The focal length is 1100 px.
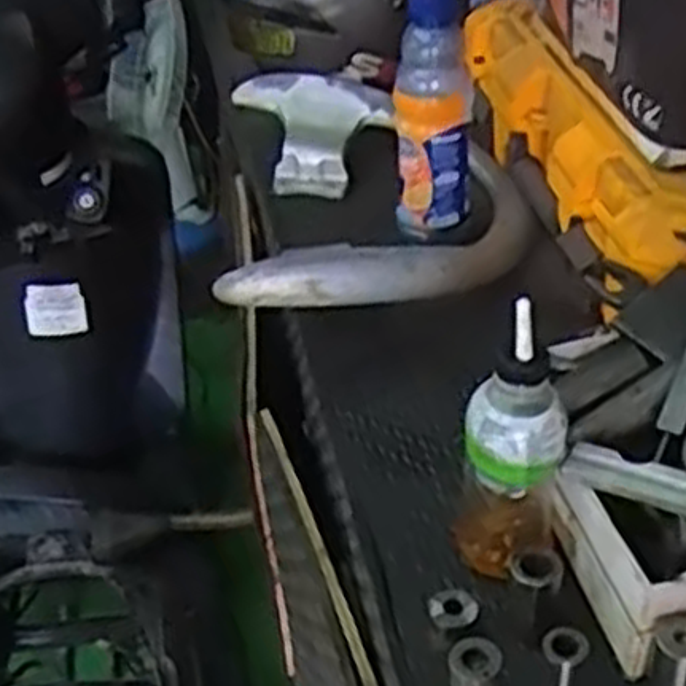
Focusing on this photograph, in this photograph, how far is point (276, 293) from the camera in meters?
0.828

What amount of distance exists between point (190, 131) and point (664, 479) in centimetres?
202.1

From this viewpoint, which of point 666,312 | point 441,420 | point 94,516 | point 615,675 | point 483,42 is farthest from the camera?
point 94,516

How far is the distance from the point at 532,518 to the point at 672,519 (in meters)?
0.088

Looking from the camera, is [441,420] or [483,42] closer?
[441,420]

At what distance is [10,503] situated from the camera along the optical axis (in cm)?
164.4

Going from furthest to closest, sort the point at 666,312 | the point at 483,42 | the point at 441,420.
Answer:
the point at 483,42 > the point at 441,420 > the point at 666,312

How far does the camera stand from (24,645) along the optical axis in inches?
64.21

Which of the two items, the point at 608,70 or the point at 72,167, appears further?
the point at 72,167

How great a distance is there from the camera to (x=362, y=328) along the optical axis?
0.864 meters

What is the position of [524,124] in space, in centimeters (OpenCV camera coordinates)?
(16.2, -19.4, 98.1)

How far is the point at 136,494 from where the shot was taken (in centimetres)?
167.3

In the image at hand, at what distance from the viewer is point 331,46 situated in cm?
109.2

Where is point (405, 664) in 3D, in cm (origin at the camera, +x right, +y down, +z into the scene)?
(3.7, 18.9, 64.1)

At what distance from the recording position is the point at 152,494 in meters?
1.688

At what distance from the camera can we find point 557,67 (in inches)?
37.65

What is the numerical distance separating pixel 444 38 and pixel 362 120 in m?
0.233

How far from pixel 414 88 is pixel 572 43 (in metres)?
0.141

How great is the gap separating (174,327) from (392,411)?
3.356 ft

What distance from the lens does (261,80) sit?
1086mm

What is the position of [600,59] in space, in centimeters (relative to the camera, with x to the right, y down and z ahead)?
(20.6, -22.5, 87.6)

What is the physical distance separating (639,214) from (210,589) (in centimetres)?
108.0
